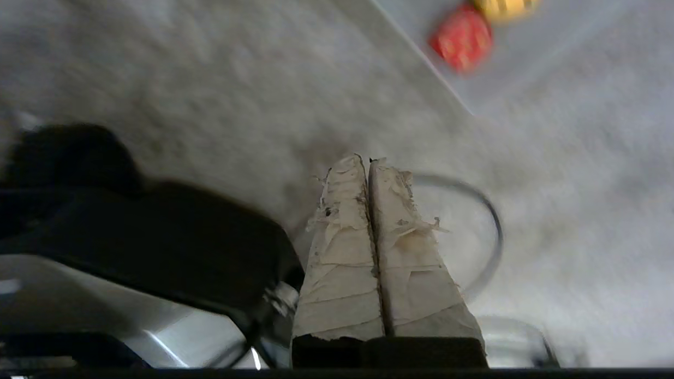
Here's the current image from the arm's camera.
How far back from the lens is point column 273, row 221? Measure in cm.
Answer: about 52.6 centimeters
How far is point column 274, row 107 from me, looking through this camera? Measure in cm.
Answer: about 42.7 centimeters
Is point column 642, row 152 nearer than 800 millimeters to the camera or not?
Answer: yes
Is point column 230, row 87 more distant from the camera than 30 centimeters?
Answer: yes
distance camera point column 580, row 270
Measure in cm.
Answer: about 58.5 centimeters
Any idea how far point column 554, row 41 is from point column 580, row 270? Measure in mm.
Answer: about 401 millimeters
